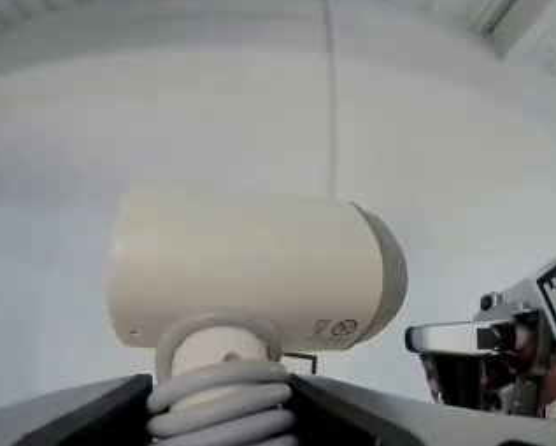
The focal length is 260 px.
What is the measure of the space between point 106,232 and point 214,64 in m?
0.803

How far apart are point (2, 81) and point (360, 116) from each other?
1899 mm

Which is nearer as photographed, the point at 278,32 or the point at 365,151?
the point at 365,151

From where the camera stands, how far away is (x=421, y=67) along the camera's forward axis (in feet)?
3.586

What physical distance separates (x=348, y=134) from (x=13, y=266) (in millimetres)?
1398

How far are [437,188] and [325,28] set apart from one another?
833 millimetres

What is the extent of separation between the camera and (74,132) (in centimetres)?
87.2

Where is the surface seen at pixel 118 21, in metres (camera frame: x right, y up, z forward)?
(-0.764, 1.089, 1.049)

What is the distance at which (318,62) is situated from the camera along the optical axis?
1.036m

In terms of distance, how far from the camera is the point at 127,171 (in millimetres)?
849

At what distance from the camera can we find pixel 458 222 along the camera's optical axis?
919 mm

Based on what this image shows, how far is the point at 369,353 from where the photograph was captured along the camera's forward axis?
0.771 metres

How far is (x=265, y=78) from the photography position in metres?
0.992

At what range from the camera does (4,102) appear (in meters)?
0.889

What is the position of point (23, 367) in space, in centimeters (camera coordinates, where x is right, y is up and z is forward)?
(-93.4, -54.8, 61.4)

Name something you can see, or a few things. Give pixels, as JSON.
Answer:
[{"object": "grey coiled cord", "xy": [214, 438]}]

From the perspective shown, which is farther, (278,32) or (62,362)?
(278,32)
